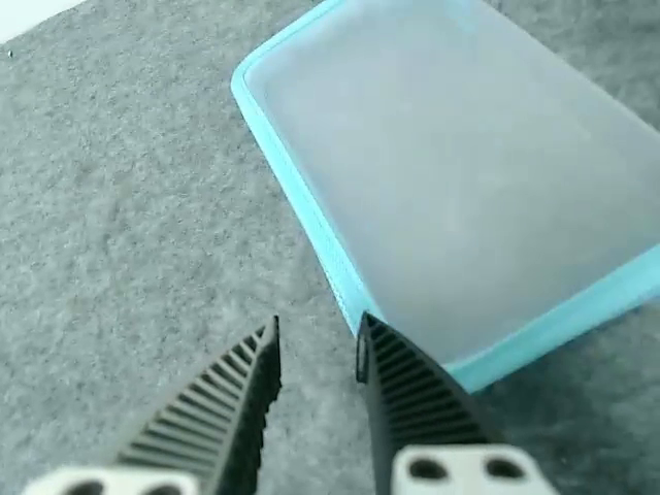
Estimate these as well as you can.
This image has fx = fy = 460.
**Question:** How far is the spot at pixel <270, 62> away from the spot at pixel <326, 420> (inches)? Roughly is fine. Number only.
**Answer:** 8

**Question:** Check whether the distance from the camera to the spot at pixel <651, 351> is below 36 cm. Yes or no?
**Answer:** yes

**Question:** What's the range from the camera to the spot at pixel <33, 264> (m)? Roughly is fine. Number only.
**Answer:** 0.28

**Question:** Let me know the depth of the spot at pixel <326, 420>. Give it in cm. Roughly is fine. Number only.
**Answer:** 18

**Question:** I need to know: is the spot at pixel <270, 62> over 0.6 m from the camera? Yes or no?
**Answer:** no

